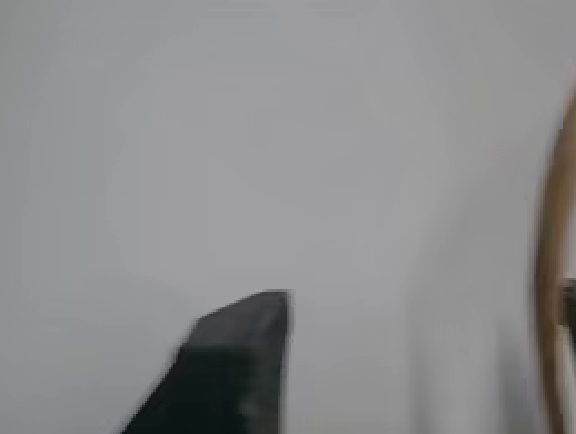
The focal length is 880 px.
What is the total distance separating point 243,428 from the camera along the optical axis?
0.231 ft

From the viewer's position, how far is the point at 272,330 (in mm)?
86

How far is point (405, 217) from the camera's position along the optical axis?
0.134m

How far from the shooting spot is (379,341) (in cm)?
12.4

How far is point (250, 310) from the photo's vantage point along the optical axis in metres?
0.089

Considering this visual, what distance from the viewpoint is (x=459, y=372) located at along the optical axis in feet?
0.407

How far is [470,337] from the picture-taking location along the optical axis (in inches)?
4.99
